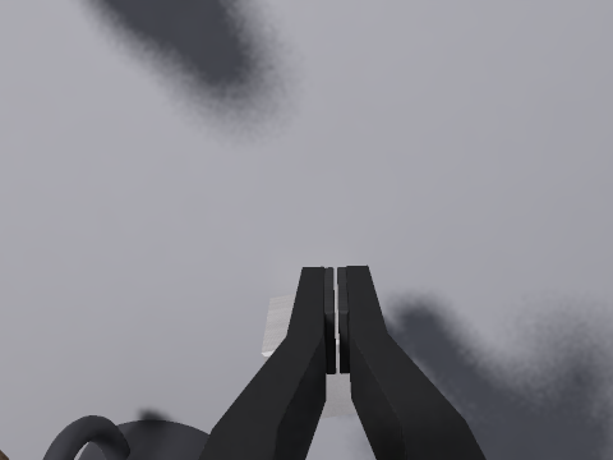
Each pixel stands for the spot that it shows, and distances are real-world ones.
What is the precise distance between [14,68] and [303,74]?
0.094m

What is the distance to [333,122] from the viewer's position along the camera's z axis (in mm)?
164

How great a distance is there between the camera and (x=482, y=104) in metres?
0.159

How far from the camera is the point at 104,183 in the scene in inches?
6.94

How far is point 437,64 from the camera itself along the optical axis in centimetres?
15.4

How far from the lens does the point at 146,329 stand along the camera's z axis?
20.5cm

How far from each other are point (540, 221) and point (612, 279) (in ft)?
0.150

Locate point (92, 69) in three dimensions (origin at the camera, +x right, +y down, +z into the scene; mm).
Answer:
(-70, -53, 159)

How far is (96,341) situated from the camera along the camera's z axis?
209 millimetres

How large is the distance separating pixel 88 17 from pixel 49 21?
0.041ft

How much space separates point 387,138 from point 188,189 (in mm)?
76

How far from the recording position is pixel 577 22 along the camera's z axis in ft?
0.481

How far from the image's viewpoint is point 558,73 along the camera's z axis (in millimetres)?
154

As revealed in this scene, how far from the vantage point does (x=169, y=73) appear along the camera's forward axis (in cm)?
15.8

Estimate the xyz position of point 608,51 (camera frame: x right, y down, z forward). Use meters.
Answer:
(0.102, -0.060, 0.150)

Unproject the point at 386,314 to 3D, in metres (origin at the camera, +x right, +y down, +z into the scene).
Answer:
(0.035, 0.037, 0.199)

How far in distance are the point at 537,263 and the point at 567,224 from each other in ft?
0.066
